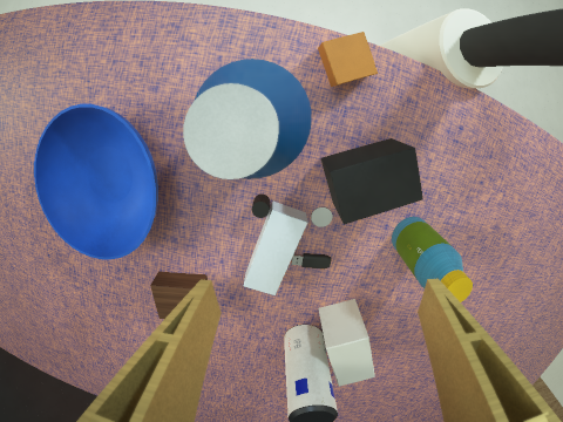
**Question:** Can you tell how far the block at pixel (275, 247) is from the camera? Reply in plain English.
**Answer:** The distance between the lens and the block at pixel (275, 247) is 294 mm.

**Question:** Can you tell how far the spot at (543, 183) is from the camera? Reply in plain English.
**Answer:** The distance between the lens and the spot at (543, 183) is 295 mm.

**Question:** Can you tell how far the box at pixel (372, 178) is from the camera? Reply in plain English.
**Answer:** The distance between the lens and the box at pixel (372, 178) is 234 mm.

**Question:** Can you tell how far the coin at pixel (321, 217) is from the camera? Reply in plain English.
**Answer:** The distance between the lens and the coin at pixel (321, 217) is 309 mm.

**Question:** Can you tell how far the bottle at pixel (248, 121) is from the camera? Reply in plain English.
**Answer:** The distance between the lens and the bottle at pixel (248, 121) is 85 mm.

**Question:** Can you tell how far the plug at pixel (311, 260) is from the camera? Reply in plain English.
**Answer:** The distance between the lens and the plug at pixel (311, 260) is 321 mm.

